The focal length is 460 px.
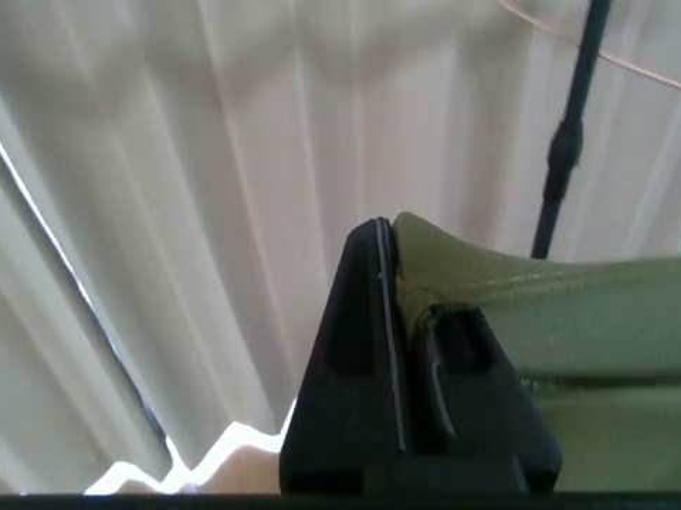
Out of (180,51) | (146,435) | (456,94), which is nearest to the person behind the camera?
(180,51)

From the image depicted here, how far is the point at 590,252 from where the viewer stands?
42.30 inches

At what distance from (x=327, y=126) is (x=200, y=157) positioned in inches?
7.44

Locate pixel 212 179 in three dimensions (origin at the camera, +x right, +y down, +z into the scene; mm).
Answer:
(-191, -112, 686)

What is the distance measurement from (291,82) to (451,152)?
0.974ft

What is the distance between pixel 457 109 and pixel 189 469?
92.2cm

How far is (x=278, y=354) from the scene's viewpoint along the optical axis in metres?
0.954

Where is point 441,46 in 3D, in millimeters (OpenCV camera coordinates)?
(145, -305, 669)

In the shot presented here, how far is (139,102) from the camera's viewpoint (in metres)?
0.599

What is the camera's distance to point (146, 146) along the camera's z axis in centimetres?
63.6

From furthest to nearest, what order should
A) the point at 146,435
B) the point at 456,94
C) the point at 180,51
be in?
the point at 146,435 > the point at 456,94 > the point at 180,51

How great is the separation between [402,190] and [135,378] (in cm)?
58.3

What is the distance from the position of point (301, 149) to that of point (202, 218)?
18.4 centimetres

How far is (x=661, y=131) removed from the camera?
0.916m

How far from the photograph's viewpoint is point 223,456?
3.445 ft

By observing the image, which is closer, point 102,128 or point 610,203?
point 102,128

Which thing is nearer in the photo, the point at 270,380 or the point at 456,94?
the point at 456,94

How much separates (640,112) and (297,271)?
28.59 inches

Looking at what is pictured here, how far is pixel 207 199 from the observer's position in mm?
699

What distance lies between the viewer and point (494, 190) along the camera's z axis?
33.80 inches

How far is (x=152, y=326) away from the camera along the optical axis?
2.630 ft

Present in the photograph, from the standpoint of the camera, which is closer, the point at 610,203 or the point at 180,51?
the point at 180,51

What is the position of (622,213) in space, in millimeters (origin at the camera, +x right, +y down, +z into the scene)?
(634, -95, 1026)
